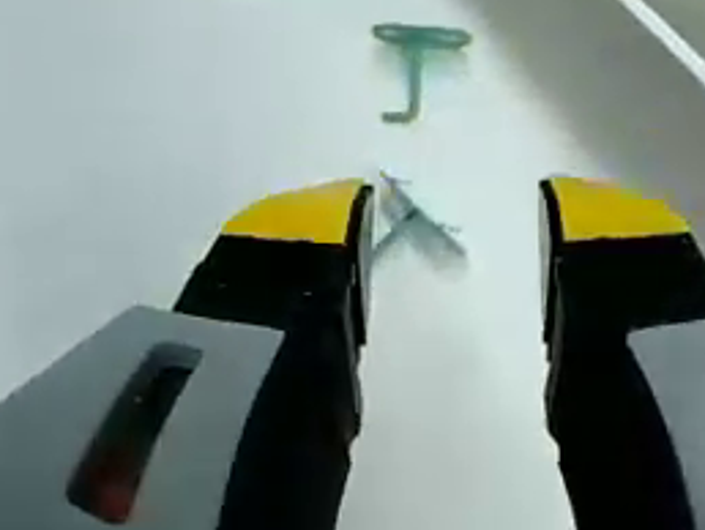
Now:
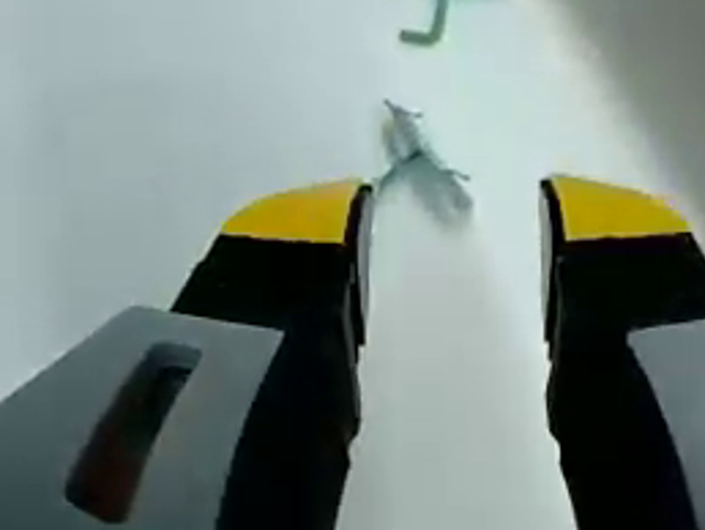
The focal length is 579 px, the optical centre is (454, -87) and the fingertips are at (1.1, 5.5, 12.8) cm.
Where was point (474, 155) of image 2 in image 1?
[462, 212]
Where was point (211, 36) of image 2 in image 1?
[210, 133]
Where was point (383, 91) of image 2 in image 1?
[376, 164]
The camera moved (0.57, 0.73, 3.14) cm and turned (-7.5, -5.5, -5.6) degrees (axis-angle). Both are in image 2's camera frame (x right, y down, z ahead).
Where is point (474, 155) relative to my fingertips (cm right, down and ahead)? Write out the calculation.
Match in image 1: (462, 212)
Lens distortion: too large to triangulate
Estimated depth ≈ 18.1 cm
Right of the camera ≈ 0.7 cm
Down from the camera ≈ 8.1 cm
Offset = (right, down, depth) - fingertips = (0.7, 8.1, 18.1) - (1.1, 5.5, 12.8) = (-0.4, 2.6, 5.3) cm
Between the fingers? no
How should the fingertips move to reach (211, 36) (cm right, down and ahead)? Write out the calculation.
Match in image 1: (210, 133)
Lens distortion: too large to triangulate
Estimated depth ≈ 20.6 cm
Right of the camera ≈ -9.4 cm
Down from the camera ≈ 4.8 cm
Offset = (right, down, depth) - fingertips = (-9.4, 4.8, 20.6) - (1.1, 5.5, 12.8) = (-10.5, -0.7, 7.8) cm
Between the fingers? no
